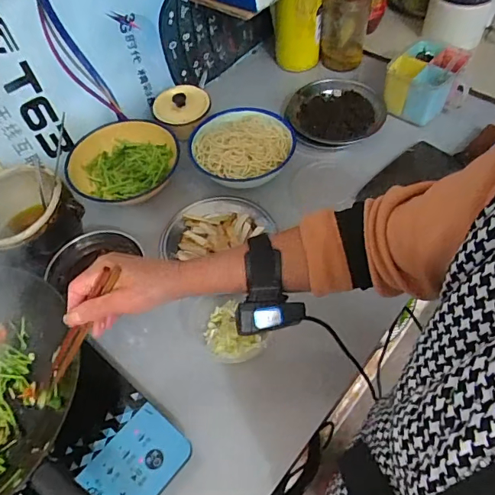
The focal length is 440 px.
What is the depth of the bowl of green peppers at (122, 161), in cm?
76.4
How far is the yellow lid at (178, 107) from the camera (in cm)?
83.4
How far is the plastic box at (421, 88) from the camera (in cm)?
85.5
